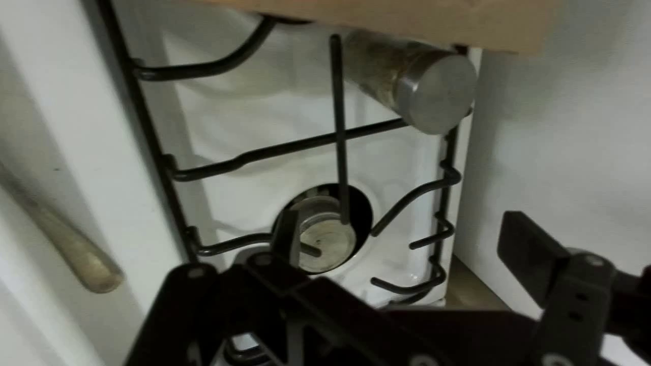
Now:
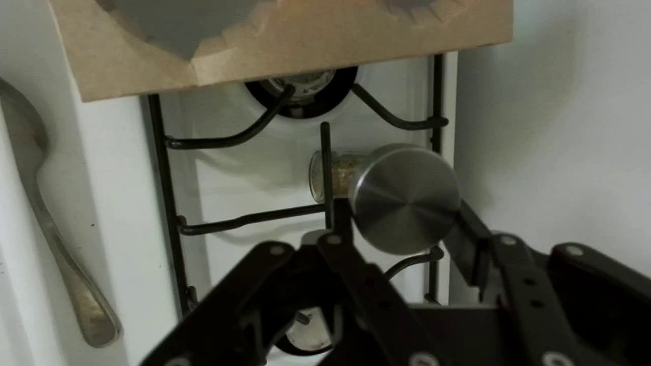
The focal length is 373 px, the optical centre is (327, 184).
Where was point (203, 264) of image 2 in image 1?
[201, 200]
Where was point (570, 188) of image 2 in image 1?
[615, 108]
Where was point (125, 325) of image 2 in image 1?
[126, 270]
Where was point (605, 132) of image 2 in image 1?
out of view
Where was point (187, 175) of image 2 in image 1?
[168, 103]
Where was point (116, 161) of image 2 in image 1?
[75, 96]
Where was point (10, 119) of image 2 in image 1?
out of view
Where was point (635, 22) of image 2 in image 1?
out of view
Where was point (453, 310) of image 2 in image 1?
on the gripper
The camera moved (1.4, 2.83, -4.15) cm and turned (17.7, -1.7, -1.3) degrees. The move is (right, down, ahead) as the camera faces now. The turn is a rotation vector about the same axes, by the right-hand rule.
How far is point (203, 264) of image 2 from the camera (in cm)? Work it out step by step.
Match in image 1: (201, 200)
Lens distortion: small
Corrected for the turn = (201, 200) rotated by (-17.7, 1.7, 1.3) degrees = (204, 317)
Disparity in y = 317 - 264 = 53 px
Pixels from centre = 317 - 184 = 133 px
Depth = (focal length · move down - pixels from centre · move ahead) / disparity = (373 · 2.83 - 133 · (-4.15)) / 53 = (1055.59 - (-551.95)) / 53 = 1607.54 / 53 = 30.3 cm
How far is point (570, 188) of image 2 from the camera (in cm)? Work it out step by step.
Match in image 1: (615, 108)
Lens distortion: small
Corrected for the turn = (615, 108) rotated by (-17.7, 1.7, 1.3) degrees = (630, 231)
Disparity in x = 630 - 570 = 60 px
Pixels from centre = 630 - 327 = 303 px
Depth = (focal length · move right - pixels from centre · move ahead) / disparity = (373 · 1.4 - 303 · (-4.15)) / 60 = (522.2 - (-1257.45)) / 60 = 1779.65 / 60 = 29.7 cm
